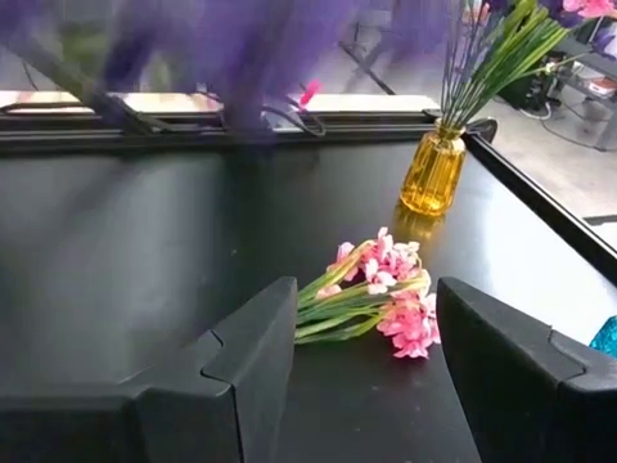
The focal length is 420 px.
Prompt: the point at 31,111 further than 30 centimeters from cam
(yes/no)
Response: yes

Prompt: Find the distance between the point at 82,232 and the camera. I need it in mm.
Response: roughly 430 millimeters

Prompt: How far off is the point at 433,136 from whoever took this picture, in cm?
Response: roughly 47.2 centimeters

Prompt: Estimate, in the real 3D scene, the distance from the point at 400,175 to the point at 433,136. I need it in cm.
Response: roughly 12.0 centimeters

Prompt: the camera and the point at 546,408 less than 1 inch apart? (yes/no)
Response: no

